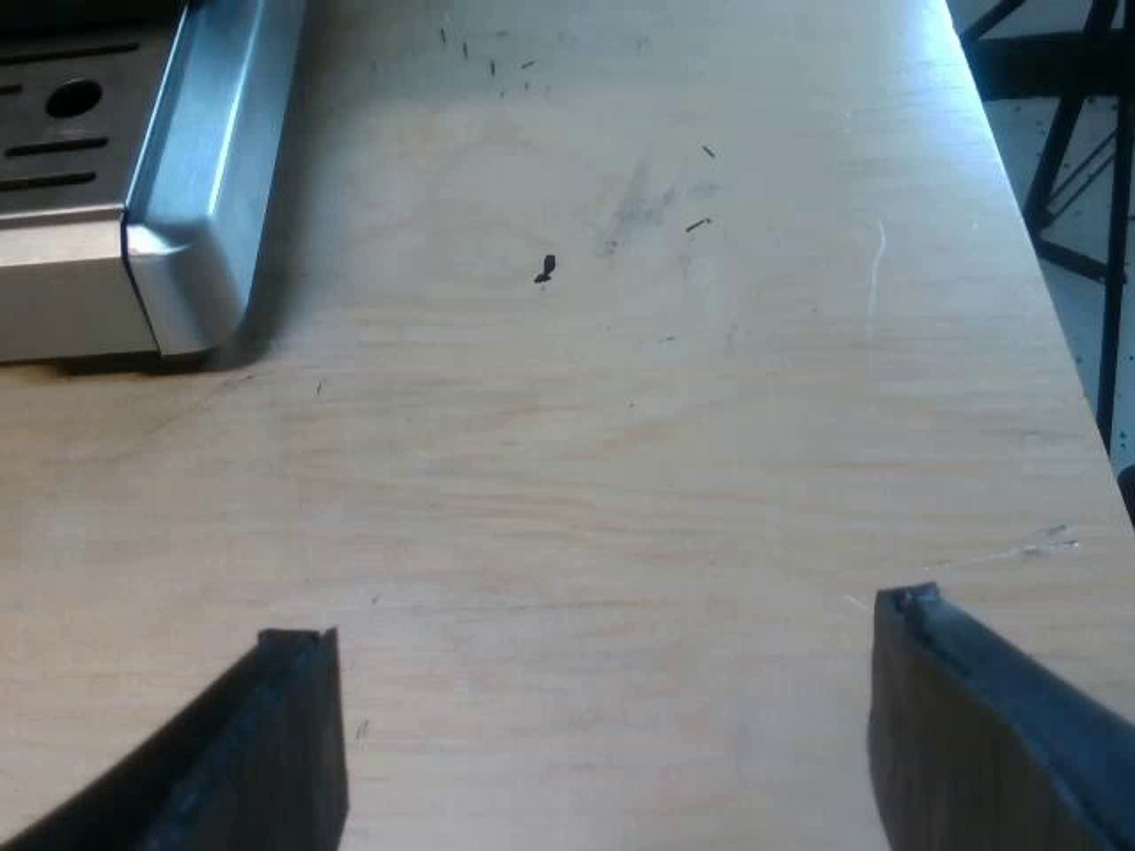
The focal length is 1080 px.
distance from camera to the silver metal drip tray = 0.343 m.
